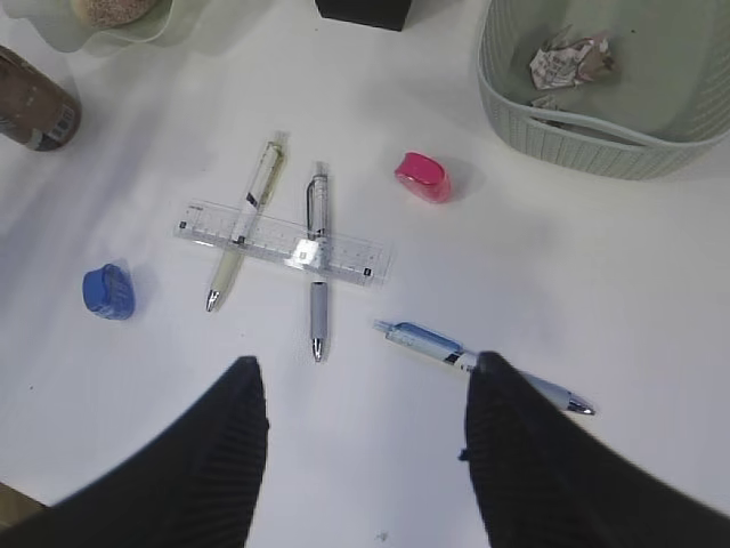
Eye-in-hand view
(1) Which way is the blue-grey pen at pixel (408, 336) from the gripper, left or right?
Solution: right
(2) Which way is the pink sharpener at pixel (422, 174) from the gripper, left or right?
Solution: right
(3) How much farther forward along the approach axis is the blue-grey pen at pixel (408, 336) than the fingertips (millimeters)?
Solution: 221
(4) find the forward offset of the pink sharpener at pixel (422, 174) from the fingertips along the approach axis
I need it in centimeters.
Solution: 26.5
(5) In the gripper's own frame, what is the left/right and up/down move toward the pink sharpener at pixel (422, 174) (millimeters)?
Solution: right by 46 and down by 35
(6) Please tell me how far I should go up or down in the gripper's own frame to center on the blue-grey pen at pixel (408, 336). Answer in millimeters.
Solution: down by 135
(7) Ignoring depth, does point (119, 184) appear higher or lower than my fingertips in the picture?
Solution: higher
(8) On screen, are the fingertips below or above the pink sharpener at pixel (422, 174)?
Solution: below
